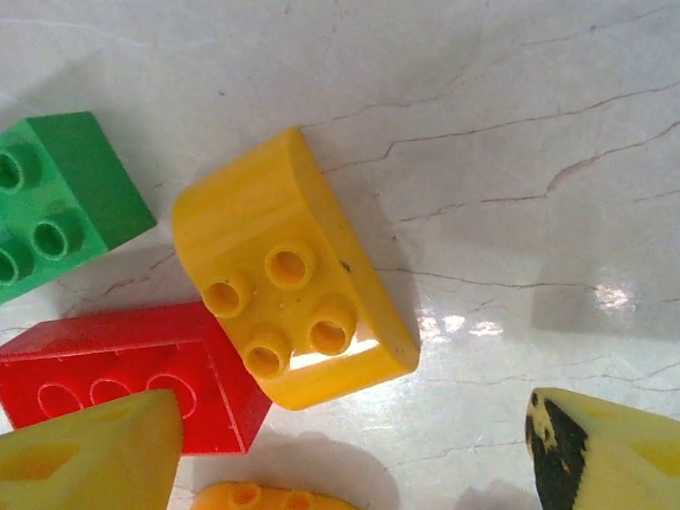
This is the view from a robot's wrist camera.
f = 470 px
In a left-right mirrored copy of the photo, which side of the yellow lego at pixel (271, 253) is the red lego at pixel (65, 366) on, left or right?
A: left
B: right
B
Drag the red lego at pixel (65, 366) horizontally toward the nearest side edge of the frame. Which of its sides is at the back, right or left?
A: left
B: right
B
